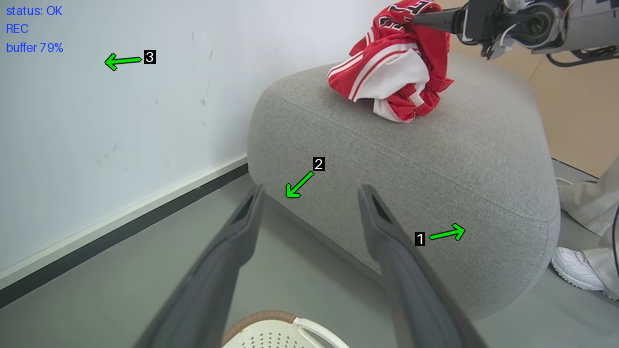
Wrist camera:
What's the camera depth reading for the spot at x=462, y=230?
31.1 cm

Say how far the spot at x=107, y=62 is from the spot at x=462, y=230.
56.4 cm

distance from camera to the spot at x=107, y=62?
33.1 cm

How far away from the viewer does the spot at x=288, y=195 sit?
47.6 cm

